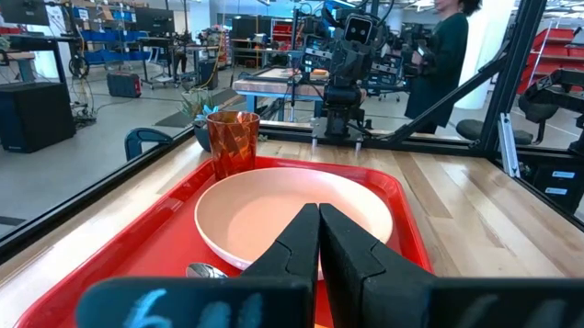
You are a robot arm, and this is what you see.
### Farther one, the point at (123, 134) or the point at (337, 57)?
The point at (123, 134)

### From this vantage point, how far off is the point at (233, 120)?
0.54 m

### Ranking the point at (268, 21) and the point at (477, 198) by distance from the camera, which comes out farther?
The point at (268, 21)

### What depth does the camera see the point at (4, 141) at?
2.69 m

### Would you say the point at (226, 12) sits under 2.1 m away from the camera?
No

### I'd like to know the distance between the point at (337, 57) and the point at (268, 21).
4.88 m

